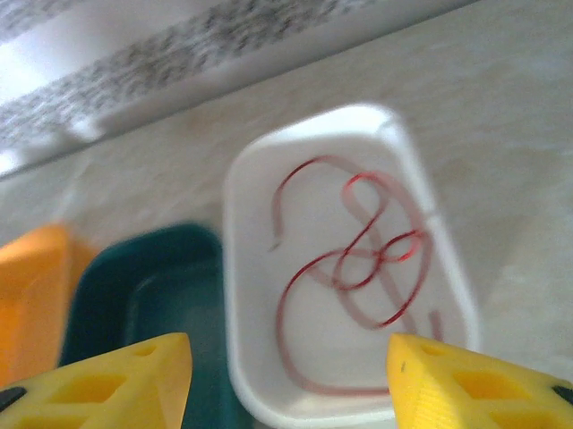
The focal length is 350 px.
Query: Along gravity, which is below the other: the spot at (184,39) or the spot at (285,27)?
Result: spot at (285,27)
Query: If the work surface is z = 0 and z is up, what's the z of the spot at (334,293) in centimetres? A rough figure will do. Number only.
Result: 0
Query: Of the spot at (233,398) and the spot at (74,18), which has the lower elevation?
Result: spot at (233,398)
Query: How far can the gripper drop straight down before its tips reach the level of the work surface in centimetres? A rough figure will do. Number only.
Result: 20
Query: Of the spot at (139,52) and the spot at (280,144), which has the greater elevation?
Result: spot at (139,52)
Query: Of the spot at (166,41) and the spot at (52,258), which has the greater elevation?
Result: spot at (166,41)
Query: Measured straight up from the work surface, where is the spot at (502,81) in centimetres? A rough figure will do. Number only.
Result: 0
